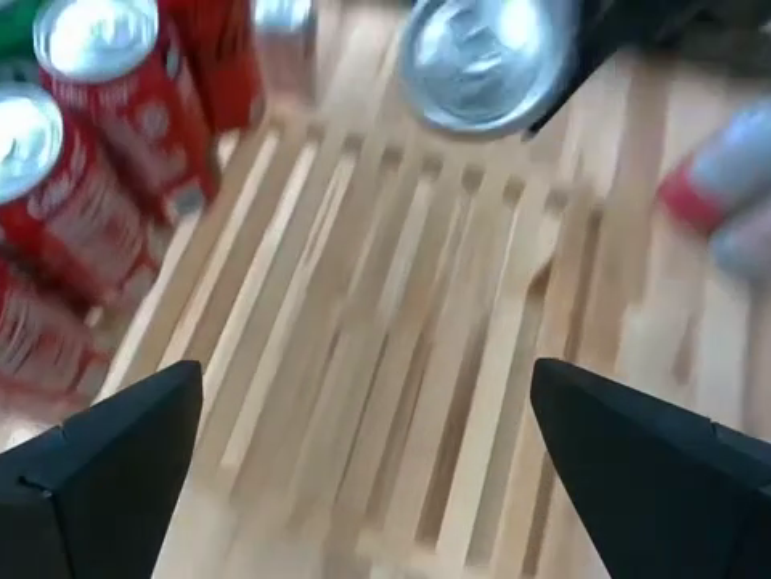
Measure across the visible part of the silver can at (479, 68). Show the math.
Real span ≈ 6.6 cm
Edge pixels: (400, 68), (571, 68)
Span in pixels = 571 - 400 = 171 px
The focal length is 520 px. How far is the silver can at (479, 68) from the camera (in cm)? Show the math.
Distance = focal length × real span / span in pixels = 520 × 6.6 / 171 = 20.1 cm
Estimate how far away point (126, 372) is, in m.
0.295
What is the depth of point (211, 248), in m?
0.323
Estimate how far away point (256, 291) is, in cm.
31.1
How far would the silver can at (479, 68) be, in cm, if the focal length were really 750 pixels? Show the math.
Distance = focal length × real span / span in pixels = 750 × 6.6 / 171 = 28.9 cm
